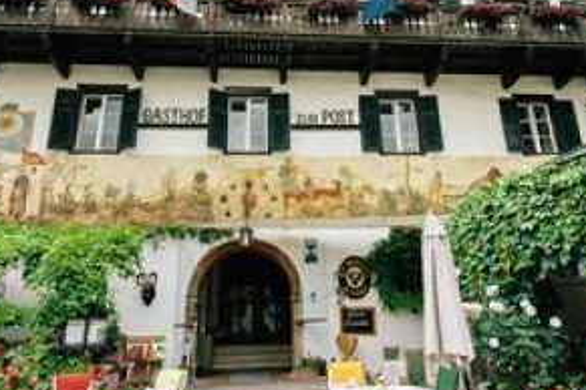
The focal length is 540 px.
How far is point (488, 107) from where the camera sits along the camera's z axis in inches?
510

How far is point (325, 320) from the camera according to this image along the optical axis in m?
11.7

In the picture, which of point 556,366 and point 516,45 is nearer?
point 556,366

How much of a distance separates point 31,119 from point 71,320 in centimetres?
494

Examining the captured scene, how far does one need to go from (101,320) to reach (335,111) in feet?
21.5

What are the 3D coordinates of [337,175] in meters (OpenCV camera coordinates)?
(1.01, -0.47, 12.18)

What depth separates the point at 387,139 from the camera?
1270 centimetres

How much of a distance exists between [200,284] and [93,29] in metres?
6.03

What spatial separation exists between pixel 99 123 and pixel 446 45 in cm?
822

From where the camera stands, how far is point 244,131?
12.6m

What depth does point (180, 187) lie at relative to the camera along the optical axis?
11.9 meters

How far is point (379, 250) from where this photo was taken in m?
11.7

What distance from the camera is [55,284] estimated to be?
982 cm

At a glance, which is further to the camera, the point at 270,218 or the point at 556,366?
the point at 270,218

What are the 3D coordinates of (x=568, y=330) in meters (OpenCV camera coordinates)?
(4.65, 2.24, 9.30)

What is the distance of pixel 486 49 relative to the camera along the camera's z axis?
12.4 m

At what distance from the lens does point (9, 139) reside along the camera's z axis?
12.0 meters

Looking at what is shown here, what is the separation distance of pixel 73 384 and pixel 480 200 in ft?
22.1

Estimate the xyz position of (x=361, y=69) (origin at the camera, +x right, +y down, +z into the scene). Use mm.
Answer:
(1685, -3096, 12816)

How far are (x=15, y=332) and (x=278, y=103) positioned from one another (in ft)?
22.7

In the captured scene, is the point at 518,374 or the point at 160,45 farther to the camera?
the point at 160,45
